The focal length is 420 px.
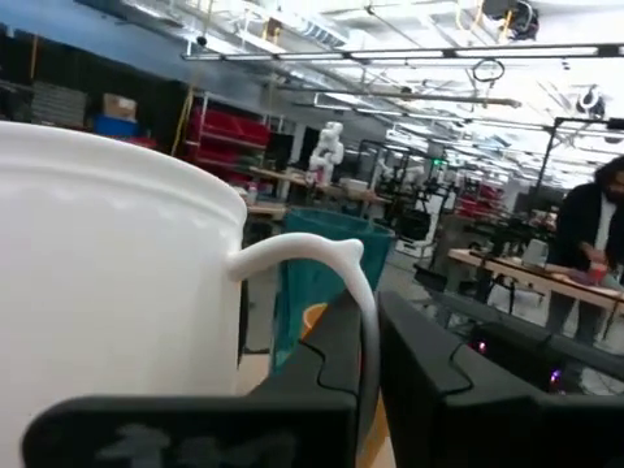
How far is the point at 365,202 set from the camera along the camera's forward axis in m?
4.376

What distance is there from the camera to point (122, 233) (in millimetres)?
78

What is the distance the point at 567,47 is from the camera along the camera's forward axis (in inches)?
120.63

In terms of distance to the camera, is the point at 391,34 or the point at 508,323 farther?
the point at 391,34

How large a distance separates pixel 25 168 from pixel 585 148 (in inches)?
183.90

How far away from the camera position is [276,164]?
4.804 meters

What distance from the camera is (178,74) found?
15.704ft

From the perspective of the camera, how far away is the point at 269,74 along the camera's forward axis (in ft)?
17.137

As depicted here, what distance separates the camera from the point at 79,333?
0.243ft

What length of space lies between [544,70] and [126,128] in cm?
435.0

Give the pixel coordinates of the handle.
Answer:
(342, 265)

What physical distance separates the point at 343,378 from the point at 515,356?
2.488 meters

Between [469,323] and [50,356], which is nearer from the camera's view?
[50,356]

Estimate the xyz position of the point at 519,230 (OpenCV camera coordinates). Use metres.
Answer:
(1.392, -0.022, 2.770)

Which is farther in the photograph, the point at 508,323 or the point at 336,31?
the point at 336,31

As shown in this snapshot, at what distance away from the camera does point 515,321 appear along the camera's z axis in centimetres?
242.2

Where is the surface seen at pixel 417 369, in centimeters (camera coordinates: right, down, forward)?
(1.7, 2.1, 6.5)

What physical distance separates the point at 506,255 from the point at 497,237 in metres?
0.170
